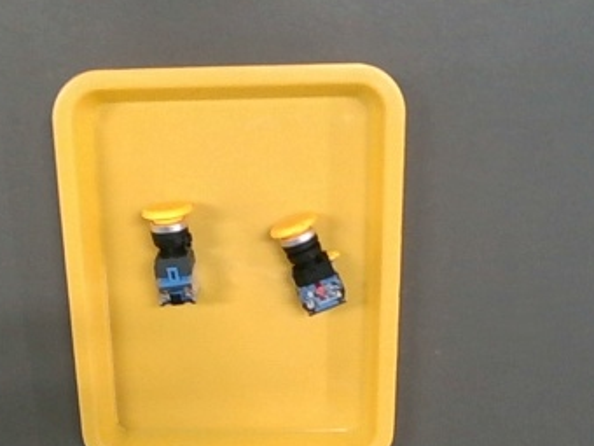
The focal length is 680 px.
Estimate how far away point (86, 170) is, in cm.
53.9
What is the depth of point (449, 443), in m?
0.602
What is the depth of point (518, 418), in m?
0.593
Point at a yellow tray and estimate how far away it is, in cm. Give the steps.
Position in the image: (234, 380)
Endpoints: (67, 267), (399, 267)
Apparent size = 399 − 67 = 332 px
Real size ≈ 26.6 cm
Distance = focal length × real size / apparent size = 680 × 26.6 / 332 = 54.5 cm
